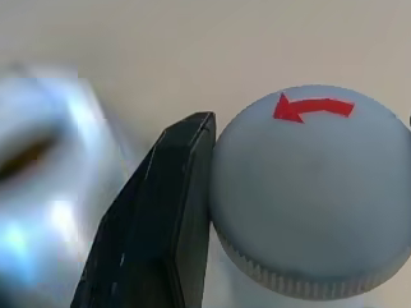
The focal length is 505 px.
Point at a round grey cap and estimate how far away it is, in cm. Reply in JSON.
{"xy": [316, 187], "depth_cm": 10.6}
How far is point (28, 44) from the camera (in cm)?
50.7
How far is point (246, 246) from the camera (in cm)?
10.2
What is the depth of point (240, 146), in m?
0.113
